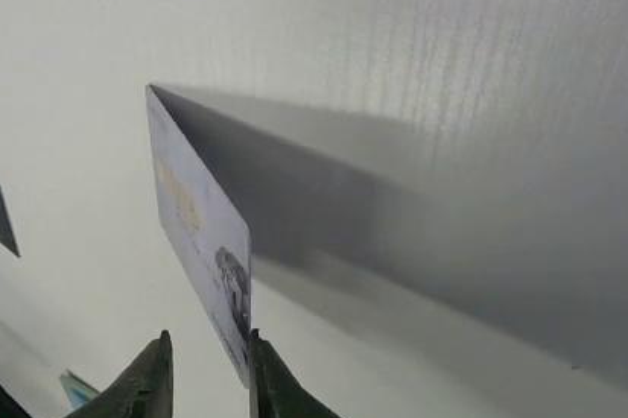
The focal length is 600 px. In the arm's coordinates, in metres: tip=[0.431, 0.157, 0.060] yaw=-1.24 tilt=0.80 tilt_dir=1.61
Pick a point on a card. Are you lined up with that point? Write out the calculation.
Card: at (209, 236)
Where the gripper would land if lowered straight down: (316, 273)
Gap right in the image ≈ -0.022 m
Gap up in the image ≈ 0.014 m
Image right, in the arm's axes = (cos(yaw), sin(yaw)) = (cos(-1.24), sin(-1.24)) = (0.325, -0.946)
Image up, in the arm's axes = (-sin(yaw), cos(yaw)) = (0.946, 0.325)
Move = gap right × image right + gap up × image up = -0.022 × (0.325, -0.946) + 0.014 × (0.946, 0.325) = (0.006, 0.025) m
New position = tip + move = (0.431, 0.157) + (0.006, 0.025) = (0.437, 0.182) m
Length of the move = √(0.006² + 0.025²) = 0.026 m
Lined up (within 0.02 m)? 0.026 ≥ 0.02, so no
